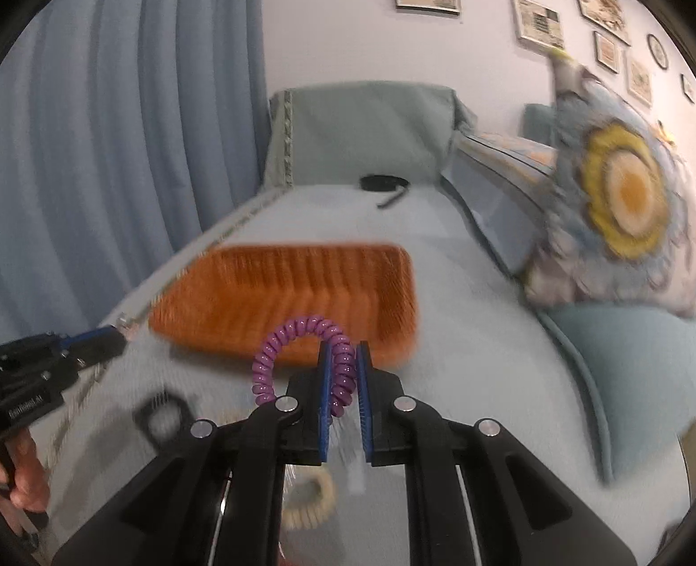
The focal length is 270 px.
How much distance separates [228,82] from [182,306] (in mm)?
981

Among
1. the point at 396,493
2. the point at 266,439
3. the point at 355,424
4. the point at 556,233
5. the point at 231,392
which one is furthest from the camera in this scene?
the point at 556,233

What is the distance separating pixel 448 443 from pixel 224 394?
253 mm

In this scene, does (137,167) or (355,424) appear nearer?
(355,424)

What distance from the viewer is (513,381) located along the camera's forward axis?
249 millimetres

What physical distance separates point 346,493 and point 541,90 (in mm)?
1614

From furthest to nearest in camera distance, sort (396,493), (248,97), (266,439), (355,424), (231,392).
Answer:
1. (248,97)
2. (231,392)
3. (355,424)
4. (396,493)
5. (266,439)

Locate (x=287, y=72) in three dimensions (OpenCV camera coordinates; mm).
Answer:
(-286, -1006, 1002)

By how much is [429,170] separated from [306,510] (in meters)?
1.096

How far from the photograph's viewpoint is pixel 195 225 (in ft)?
2.474

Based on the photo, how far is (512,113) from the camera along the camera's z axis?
3.141ft

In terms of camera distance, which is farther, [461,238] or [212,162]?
[212,162]

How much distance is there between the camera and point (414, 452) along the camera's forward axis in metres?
0.062

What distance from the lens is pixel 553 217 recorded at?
28.3 centimetres

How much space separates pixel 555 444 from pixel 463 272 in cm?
31.6

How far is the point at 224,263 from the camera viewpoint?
38.9cm

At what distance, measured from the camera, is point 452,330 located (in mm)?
319

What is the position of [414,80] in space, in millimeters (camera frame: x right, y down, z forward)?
(302, -917, 970)

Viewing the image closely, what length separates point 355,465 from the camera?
18.7 cm

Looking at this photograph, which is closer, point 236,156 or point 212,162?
point 212,162

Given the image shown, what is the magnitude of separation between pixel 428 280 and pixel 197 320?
13.43 inches

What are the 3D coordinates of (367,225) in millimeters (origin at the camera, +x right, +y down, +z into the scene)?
(46, -133, 623)

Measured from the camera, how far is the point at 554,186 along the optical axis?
0.276 metres
